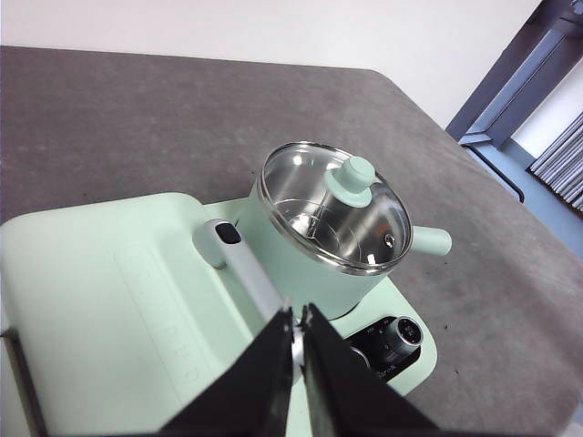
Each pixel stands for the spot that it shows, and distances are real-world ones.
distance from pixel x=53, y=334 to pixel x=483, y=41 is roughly 1.378 m
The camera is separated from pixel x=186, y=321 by 0.304 m.
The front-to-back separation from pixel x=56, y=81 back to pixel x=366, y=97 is 0.397 m.
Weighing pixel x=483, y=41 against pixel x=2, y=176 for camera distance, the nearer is pixel x=2, y=176.
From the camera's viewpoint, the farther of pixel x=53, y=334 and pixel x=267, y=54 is pixel x=267, y=54.
